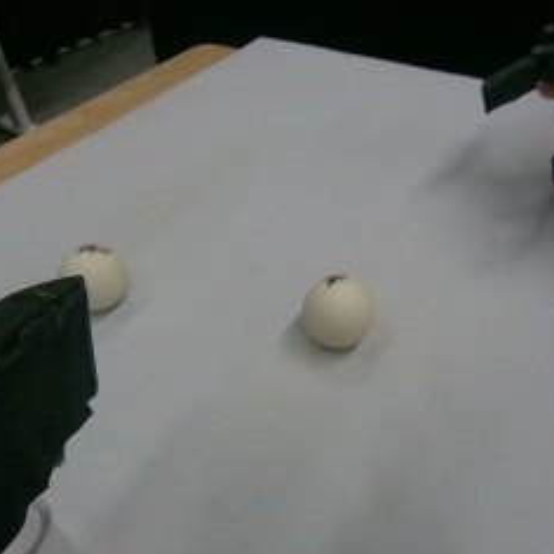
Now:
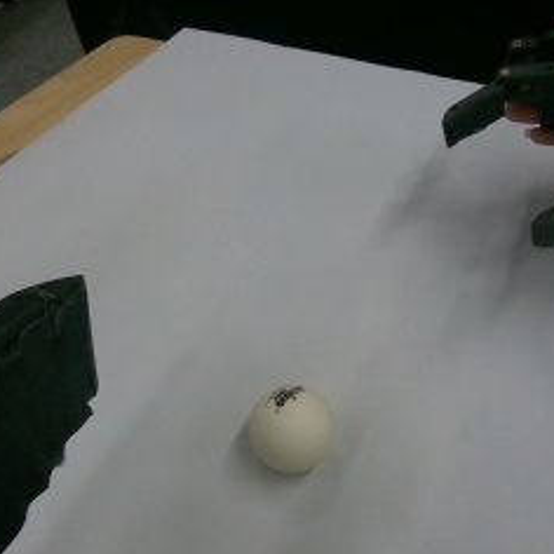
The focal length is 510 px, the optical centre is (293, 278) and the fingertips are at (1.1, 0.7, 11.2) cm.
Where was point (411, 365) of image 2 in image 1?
[444, 287]
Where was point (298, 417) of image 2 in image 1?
[346, 292]
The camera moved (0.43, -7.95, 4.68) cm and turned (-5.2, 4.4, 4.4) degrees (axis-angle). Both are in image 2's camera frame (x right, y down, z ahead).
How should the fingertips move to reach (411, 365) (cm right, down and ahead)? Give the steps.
Same point in image 1: (444, 287)
Lens distortion: small
Without the rotation = (444, 287) rotated by (5.2, -4.4, -4.4) degrees = (401, 231)
Shift in y = 231 − 365 = -134 px
Pixels from centre = 231 − 278 = -47 px
Depth = (focal length × move down − pixels from centre × move ahead) ÷ shift = (510 × (-7.95) − (-47) × 4.68) ÷ (-134) = (-4054.5 − (-219.96)) ÷ (-134) = -3834.54 ÷ (-134) = 28.6 cm
Right of the camera = (x − centre x) × depth ÷ focal length = (411 − 293) × 28.6 ÷ 510 = 6.6 cm
Down from the camera = (y − centre y) × depth ÷ focal length = (365 − 278) × 28.6 ÷ 510 = 4.9 cm
Offset = (right, down, depth) − fingertips = (6.6, 4.9, 28.6) − (1.1, 0.7, 11.2) = (5.5, 4.2, 17.4) cm
If I closed now, would that point be between the fingertips? no
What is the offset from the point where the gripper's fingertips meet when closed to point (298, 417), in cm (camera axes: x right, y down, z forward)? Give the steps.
Same point in image 1: (346, 292)
Lens distortion: small
Without the rotation = (346, 292) rotated by (5.2, -4.4, -4.4) degrees = (306, 243)
Shift in y = 243 − 417 = -174 px
Pixels from centre = 243 − 278 = -35 px
Depth = (focal length × move down − pixels from centre × move ahead) ÷ shift = (510 × (-7.95) − (-35) × 4.68) ÷ (-174) = (-4054.5 − (-163.8)) ÷ (-174) = -3890.7 ÷ (-174) = 22.4 cm
Right of the camera = (x − centre x) × depth ÷ focal length = (298 − 293) × 22.4 ÷ 510 = 0.2 cm
Down from the camera = (y − centre y) × depth ÷ focal length = (417 − 278) × 22.4 ÷ 510 = 6.1 cm
Offset = (right, down, depth) − fingertips = (0.2, 6.1, 22.4) − (1.1, 0.7, 11.2) = (-0.9, 5.4, 11.2) cm
If I closed now, would that point be between the fingertips? no
